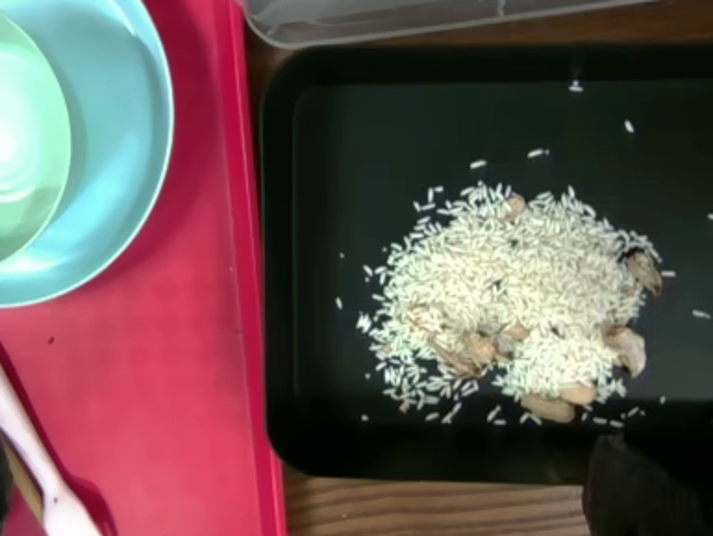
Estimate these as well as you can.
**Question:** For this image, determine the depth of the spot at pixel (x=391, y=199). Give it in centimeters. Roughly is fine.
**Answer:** ~29 cm

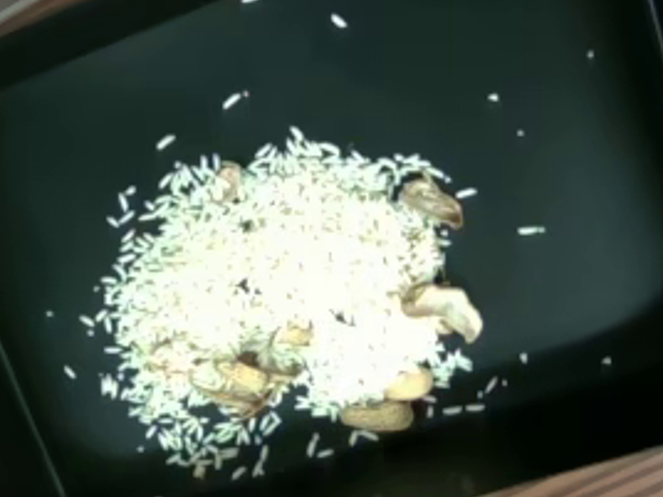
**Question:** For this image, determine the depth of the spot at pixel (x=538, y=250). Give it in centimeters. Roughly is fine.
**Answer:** ~29 cm

